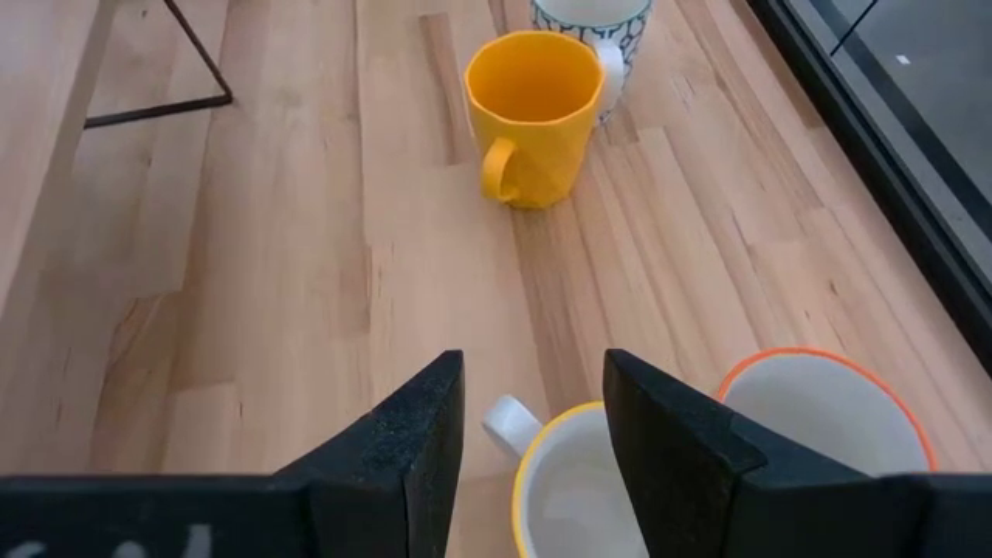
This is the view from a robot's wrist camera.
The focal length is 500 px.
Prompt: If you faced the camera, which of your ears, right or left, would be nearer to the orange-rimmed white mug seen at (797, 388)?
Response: left

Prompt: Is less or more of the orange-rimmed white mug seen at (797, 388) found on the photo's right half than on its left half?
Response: more

